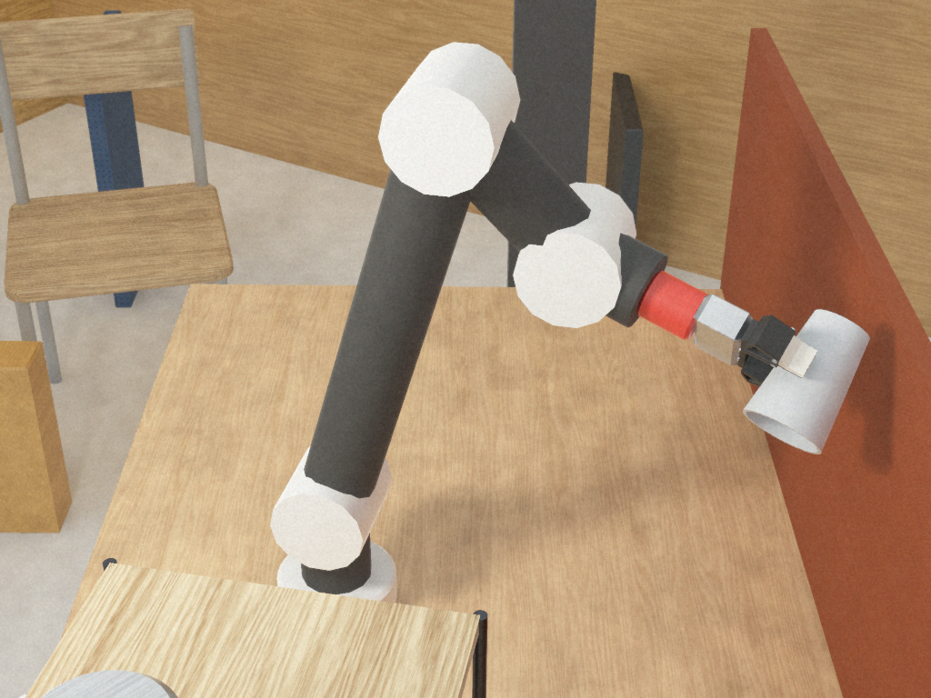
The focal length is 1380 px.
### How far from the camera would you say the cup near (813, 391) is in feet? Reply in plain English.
Looks like 3.6 feet.

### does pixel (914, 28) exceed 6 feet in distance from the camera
Yes

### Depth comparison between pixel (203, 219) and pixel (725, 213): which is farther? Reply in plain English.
Pixel (725, 213) is further.

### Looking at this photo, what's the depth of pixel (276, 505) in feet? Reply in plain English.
4.2 feet.

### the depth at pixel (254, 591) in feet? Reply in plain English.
It's roughly 2.6 feet from the lens.

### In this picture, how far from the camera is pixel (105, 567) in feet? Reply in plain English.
2.6 feet or so.

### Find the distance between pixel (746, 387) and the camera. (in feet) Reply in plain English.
Depth: 5.6 feet.

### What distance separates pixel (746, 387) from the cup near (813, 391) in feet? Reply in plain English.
Just about 2.1 feet.

